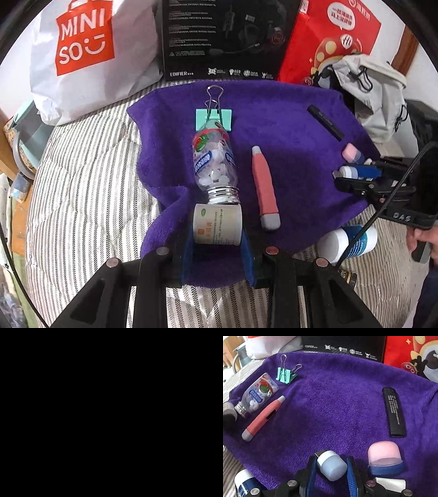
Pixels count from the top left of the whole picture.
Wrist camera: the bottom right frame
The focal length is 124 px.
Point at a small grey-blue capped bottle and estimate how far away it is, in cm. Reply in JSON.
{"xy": [332, 464], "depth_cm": 10.4}
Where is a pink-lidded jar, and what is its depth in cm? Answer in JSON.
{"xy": [385, 458], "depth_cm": 10.6}
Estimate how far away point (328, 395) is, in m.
0.18
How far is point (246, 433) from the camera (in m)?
0.15
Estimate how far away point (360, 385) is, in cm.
18.4
